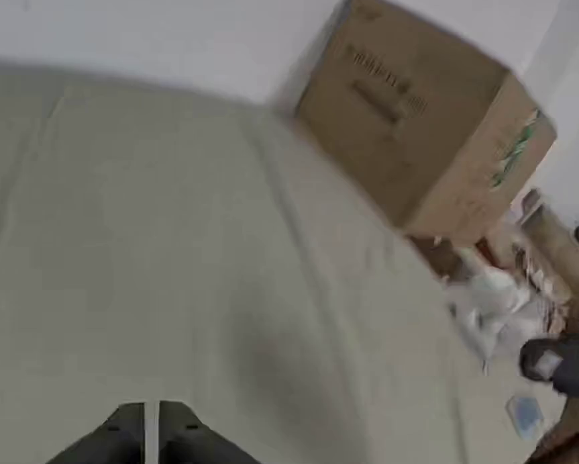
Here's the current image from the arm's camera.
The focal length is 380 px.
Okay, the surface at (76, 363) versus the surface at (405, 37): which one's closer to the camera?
The surface at (76, 363).
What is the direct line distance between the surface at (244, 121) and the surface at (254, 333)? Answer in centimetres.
~75.8 centimeters.
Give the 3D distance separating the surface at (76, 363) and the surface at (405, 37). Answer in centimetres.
~107.1 centimeters.
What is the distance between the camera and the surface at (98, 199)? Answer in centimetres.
~53.1 centimeters.
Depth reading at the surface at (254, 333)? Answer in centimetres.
~49.1 centimeters.
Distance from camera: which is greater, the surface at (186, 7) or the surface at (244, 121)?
The surface at (244, 121).
